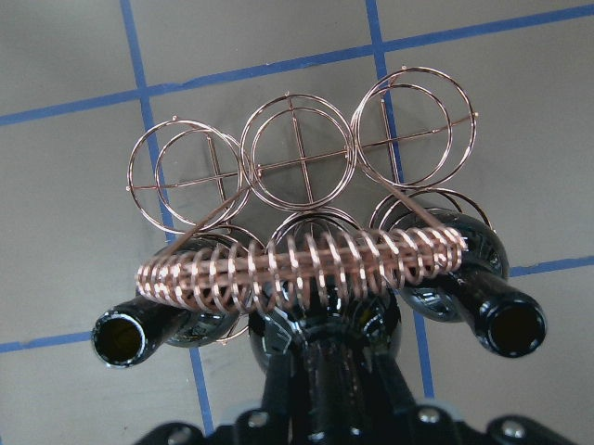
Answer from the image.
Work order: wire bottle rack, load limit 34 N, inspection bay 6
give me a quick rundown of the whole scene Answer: A copper-coloured wire rack with round loops and a coil-wrapped bar holds dark glass bottles. It sits on grey tiles with blue lines between them. A dark gripper reaches in from the bottom edge of the view.
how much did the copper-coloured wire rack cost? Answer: Can't tell the rack's price from a photo.
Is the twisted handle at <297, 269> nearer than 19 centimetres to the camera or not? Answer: Yes.
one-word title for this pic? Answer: Bottles
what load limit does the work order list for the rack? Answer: 34 N
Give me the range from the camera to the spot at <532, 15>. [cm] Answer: 40.4 centimetres.
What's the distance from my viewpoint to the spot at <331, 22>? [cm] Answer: 41.3 centimetres.
